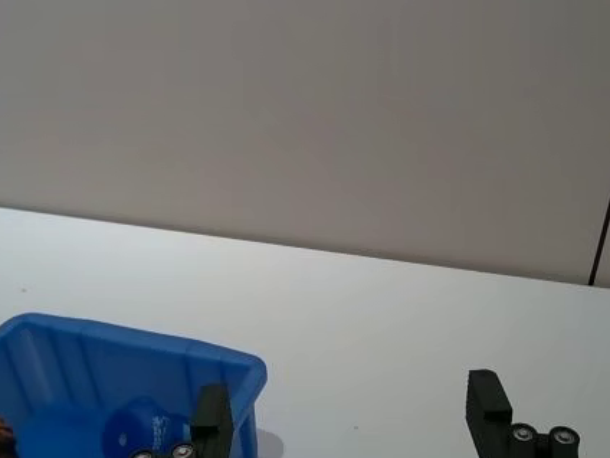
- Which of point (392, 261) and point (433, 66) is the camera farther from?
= point (392, 261)
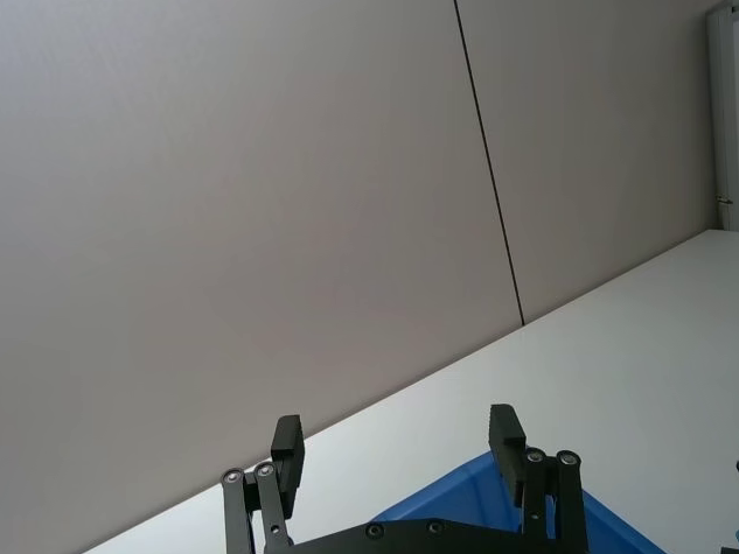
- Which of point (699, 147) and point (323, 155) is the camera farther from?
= point (699, 147)
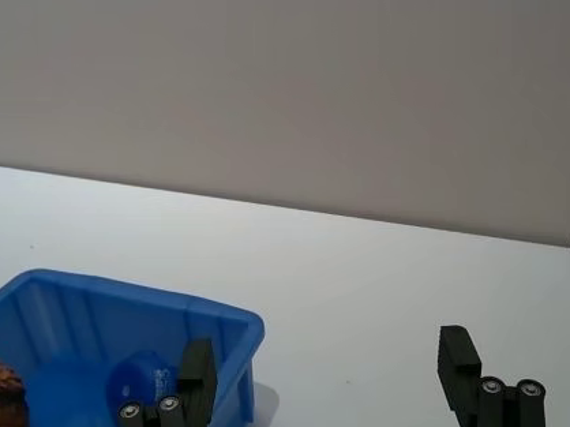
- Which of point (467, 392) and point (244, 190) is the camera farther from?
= point (244, 190)
